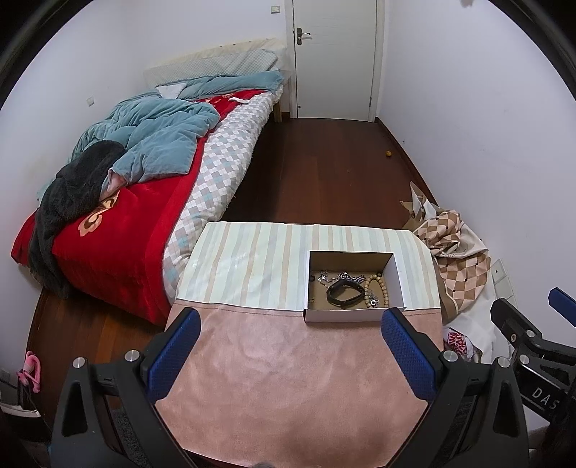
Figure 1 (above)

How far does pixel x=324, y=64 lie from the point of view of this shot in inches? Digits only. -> 63.6
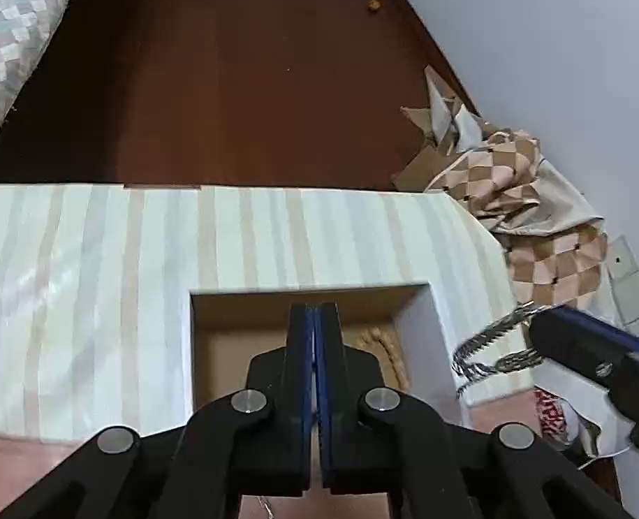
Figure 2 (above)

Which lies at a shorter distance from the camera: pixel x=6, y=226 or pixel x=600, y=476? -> pixel x=6, y=226
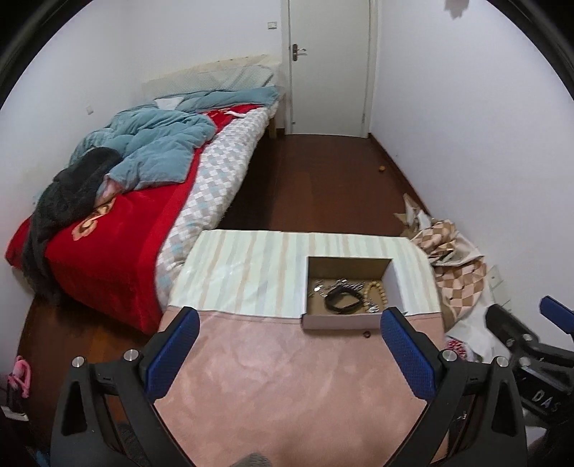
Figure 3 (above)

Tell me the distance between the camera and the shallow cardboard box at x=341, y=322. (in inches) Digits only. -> 13.6
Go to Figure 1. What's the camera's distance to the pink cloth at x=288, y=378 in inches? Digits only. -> 13.4
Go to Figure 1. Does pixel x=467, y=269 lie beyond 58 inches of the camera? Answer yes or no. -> no
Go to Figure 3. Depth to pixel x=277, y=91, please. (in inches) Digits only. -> 66.1
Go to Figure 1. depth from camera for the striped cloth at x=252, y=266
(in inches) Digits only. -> 19.1
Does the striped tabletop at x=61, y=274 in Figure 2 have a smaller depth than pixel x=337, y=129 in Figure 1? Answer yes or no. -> yes
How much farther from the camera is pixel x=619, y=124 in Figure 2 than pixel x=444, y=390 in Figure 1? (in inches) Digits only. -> 25.6
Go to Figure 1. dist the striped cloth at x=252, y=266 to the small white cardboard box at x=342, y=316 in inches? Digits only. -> 8.8
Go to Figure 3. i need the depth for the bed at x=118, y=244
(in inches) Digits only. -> 17.8
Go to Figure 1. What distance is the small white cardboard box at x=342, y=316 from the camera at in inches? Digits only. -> 14.4
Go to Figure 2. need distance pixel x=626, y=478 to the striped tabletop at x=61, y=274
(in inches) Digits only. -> 42.5
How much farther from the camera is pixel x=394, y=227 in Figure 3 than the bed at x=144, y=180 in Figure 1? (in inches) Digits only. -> 22.0
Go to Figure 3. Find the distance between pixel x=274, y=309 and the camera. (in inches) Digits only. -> 16.3
